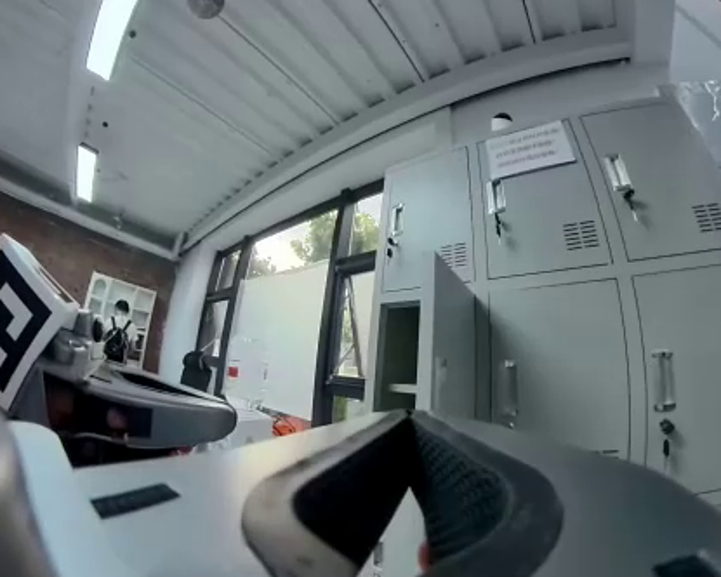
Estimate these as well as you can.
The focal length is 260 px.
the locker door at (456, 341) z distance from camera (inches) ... 15
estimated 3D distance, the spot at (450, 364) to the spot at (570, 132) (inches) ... 25
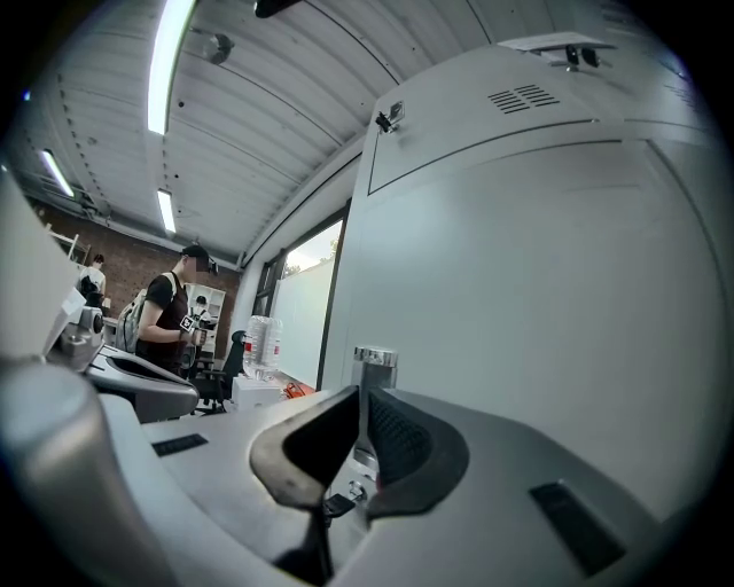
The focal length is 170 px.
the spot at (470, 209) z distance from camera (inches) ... 4
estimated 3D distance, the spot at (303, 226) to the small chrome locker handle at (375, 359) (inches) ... 90
